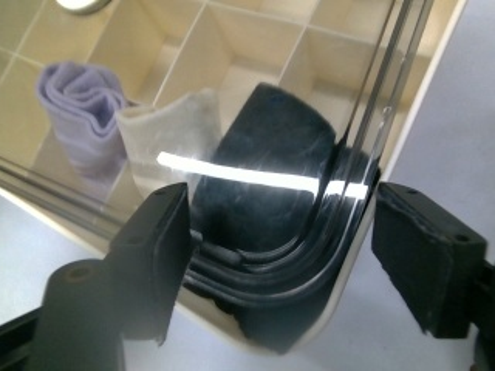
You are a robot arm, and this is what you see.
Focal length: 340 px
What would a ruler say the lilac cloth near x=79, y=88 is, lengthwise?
5.7 centimeters
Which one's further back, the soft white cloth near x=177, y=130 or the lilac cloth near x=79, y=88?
the lilac cloth
